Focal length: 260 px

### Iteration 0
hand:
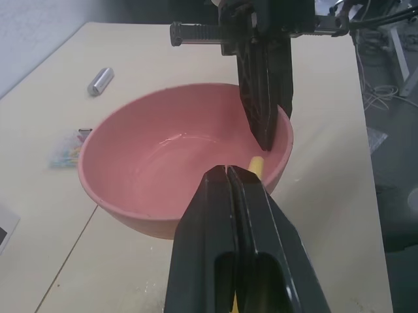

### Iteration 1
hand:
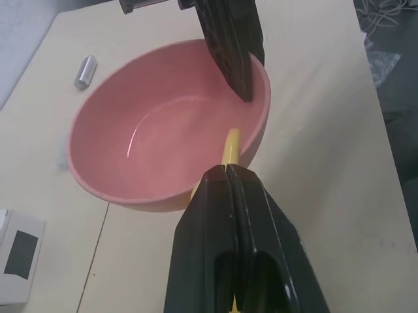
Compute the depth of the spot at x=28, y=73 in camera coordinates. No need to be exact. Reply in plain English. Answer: In camera coordinates, the spot at x=28, y=73 has a depth of 67 cm.
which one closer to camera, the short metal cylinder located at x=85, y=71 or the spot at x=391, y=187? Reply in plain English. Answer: Looking at the short metal cylinder located at x=85, y=71 and the spot at x=391, y=187, what sits nearer the lens is the spot at x=391, y=187.
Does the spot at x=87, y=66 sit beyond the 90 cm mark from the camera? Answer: No
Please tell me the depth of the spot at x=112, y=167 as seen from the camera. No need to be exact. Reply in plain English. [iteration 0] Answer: The z-distance from the camera to the spot at x=112, y=167 is 19 cm.
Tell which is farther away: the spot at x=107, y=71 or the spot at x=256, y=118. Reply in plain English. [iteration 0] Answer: For the spot at x=107, y=71 versus the spot at x=256, y=118, the deeper object is the spot at x=107, y=71.
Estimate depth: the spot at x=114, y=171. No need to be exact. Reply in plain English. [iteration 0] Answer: In camera coordinates, the spot at x=114, y=171 has a depth of 18 cm.
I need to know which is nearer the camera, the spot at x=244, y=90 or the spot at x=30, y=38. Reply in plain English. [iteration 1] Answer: Measured from the camera, the closer of the spot at x=244, y=90 and the spot at x=30, y=38 is the spot at x=244, y=90.
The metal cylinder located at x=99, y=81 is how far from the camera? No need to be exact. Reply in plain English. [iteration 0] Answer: In camera coordinates, the metal cylinder located at x=99, y=81 has a depth of 54 cm.
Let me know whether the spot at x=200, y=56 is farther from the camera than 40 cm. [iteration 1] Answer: No
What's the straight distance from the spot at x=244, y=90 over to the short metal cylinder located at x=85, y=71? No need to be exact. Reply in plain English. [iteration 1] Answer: The straight-line distance between the spot at x=244, y=90 and the short metal cylinder located at x=85, y=71 is 47 cm.
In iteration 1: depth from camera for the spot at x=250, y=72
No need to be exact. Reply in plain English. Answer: The spot at x=250, y=72 has a depth from the camera of 17 cm.
